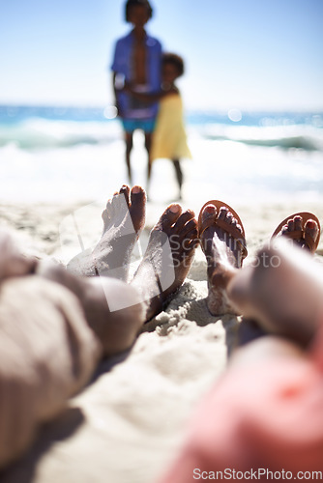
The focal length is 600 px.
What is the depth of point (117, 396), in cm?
178.9
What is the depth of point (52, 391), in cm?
162.6
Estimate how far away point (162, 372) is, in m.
1.874
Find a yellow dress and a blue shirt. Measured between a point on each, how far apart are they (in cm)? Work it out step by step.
Yellow dress: pixel (170, 130), depth ≈ 406.3 cm
Blue shirt: pixel (127, 73), depth ≈ 386.9 cm
Offset across the image ≈ 43.4 cm
Depth offset = 406.3 - 386.9 = 19.4 cm
Straight-line distance = √(offset across the image² + depth offset²) = √(43.4² + 19.4²) = 47.5 cm
